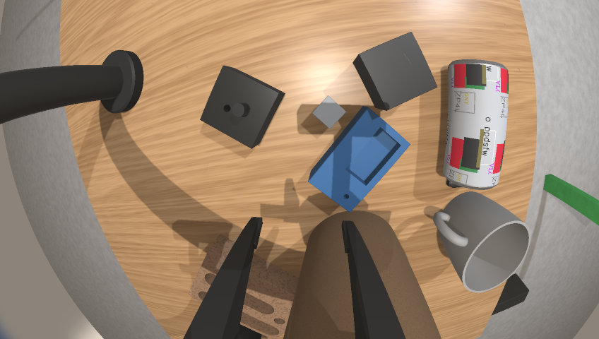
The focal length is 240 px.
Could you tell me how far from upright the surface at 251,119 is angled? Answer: Approx. 90°.
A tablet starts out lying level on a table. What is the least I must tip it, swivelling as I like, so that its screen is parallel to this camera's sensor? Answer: Approx. 19°.
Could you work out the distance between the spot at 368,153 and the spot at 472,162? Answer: Approx. 4 in.
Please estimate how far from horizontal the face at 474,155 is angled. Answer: Approx. 34°.
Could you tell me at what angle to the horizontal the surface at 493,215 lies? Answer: Approx. 89°.
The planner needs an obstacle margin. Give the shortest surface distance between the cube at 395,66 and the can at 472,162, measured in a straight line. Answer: Approx. 1 in.
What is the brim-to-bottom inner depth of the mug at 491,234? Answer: Approx. 4 in.
